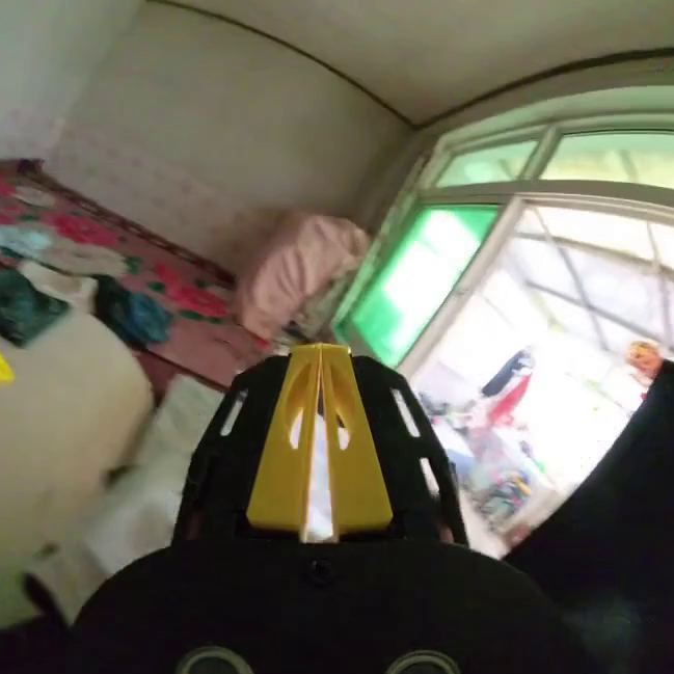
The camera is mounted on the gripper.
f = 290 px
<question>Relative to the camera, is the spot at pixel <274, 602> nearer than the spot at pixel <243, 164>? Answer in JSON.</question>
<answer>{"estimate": true}</answer>
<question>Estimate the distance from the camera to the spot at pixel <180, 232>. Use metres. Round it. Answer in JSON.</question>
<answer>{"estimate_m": 1.9}</answer>
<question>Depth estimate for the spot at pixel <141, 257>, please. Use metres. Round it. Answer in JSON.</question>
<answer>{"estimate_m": 1.4}</answer>
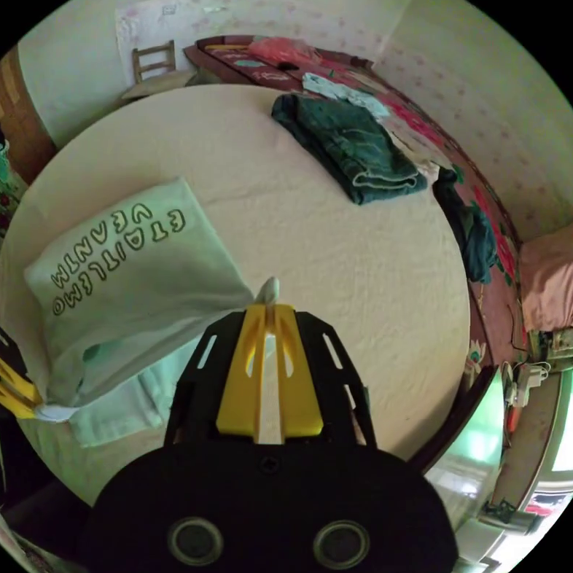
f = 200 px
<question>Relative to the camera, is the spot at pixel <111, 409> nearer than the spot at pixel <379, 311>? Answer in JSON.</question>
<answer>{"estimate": true}</answer>
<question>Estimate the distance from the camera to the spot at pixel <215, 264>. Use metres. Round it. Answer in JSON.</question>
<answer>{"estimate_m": 0.2}</answer>
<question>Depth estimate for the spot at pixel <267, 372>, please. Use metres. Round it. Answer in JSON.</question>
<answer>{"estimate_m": 0.2}</answer>
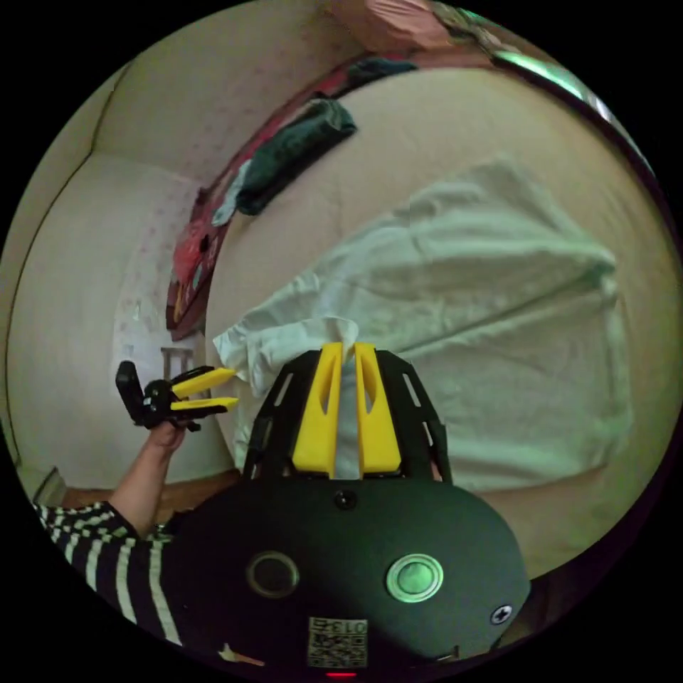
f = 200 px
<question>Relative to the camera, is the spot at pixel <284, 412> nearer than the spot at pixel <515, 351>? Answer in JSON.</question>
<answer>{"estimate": true}</answer>
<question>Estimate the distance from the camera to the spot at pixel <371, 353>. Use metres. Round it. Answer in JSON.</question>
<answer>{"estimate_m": 0.1}</answer>
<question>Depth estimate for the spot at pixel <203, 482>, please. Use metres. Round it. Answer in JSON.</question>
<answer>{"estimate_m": 1.2}</answer>
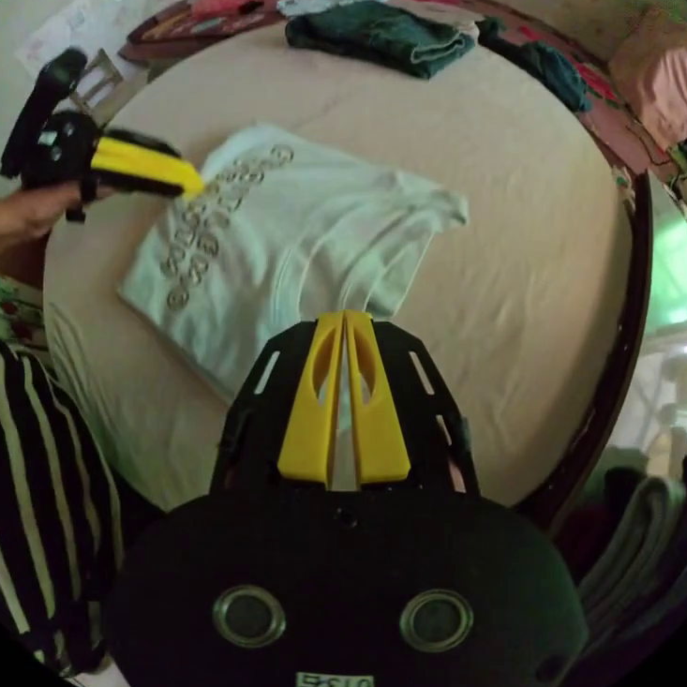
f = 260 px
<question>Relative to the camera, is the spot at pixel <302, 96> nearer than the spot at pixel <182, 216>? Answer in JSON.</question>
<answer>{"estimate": false}</answer>
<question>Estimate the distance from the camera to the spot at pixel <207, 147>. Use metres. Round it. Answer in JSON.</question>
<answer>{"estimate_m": 0.2}</answer>
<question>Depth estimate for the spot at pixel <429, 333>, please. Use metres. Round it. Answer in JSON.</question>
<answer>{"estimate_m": 0.2}</answer>
